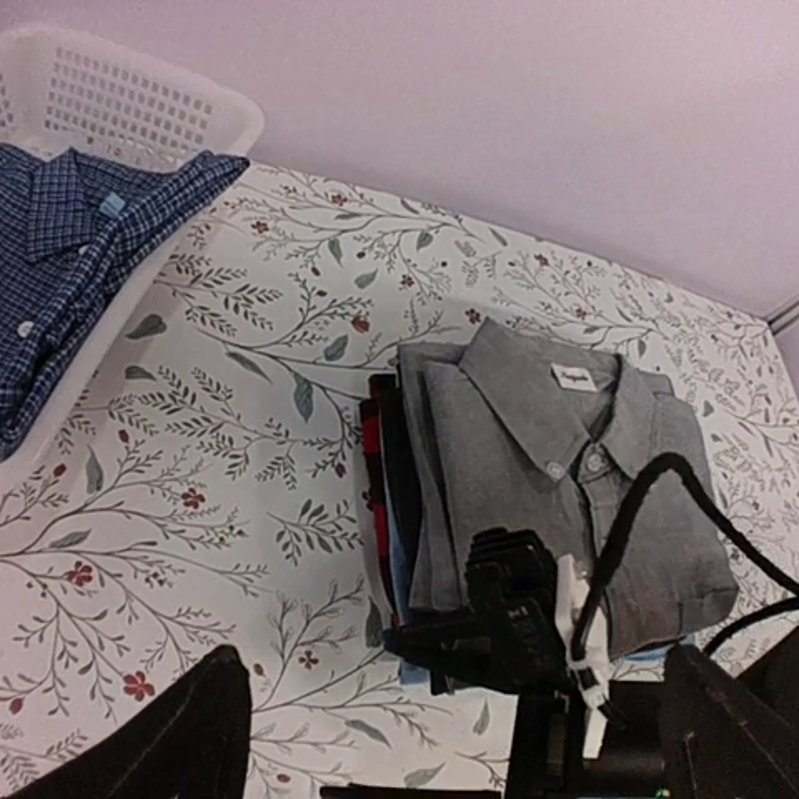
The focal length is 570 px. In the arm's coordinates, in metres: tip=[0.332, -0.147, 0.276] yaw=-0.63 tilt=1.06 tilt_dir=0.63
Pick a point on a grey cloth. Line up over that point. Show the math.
Grey cloth: at (523, 453)
Spot straight below the gripper: (247, 681)
Offset right in the image ≈ 0.133 m
Offset up in the image ≈ 0.140 m
Image right, in the arm's axes = (cos(yaw), sin(yaw)) = (cos(-0.63), sin(-0.63)) = (0.808, -0.589)
Image up, in the arm's axes = (-sin(yaw), cos(yaw)) = (0.589, 0.808)
Move = offset right × image right + offset up × image up = 0.133 × (0.808, -0.589) + 0.140 × (0.589, 0.808) = (0.190, 0.035) m
Goal = tip + move = (0.332, -0.147) + (0.190, 0.035) = (0.522, -0.112) m
Length of the move = √(0.190² + 0.035²) = 0.193 m
Lined up before moving (within 0.02 m)? 0.193 ≥ 0.02, so no
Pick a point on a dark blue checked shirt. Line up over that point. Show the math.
Dark blue checked shirt: at (35, 242)
Spot straight below the gripper: (247, 681)
Offset right in the image ≈ -0.214 m
Offset up in the image ≈ 0.258 m
Image right, in the arm's axes = (cos(yaw), sin(yaw)) = (cos(-0.63), sin(-0.63)) = (0.808, -0.589)
Image up, in the arm's axes = (-sin(yaw), cos(yaw)) = (0.589, 0.808)
Move = offset right × image right + offset up × image up = -0.214 × (0.808, -0.589) + 0.258 × (0.589, 0.808) = (-0.021, 0.335) m
Goal = tip + move = (0.332, -0.147) + (-0.021, 0.335) = (0.311, 0.188) m
Length of the move = √((-0.021)² + 0.335²) = 0.336 m
Lined up before moving (within 0.02 m)? 0.336 ≥ 0.02, so no
